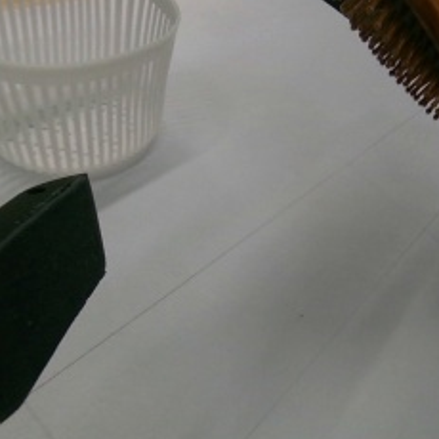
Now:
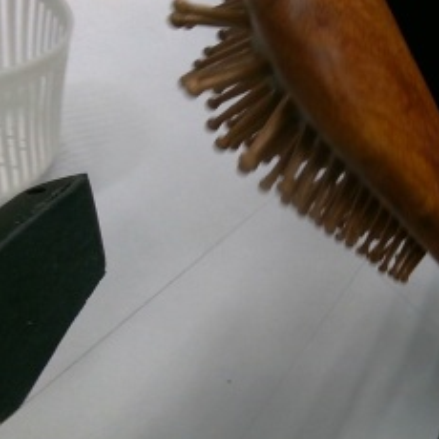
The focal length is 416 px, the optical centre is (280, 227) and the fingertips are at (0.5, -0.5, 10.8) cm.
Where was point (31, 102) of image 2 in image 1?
[140, 84]
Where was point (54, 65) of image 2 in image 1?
[161, 53]
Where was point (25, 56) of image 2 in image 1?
[138, 44]
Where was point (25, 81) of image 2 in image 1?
[135, 65]
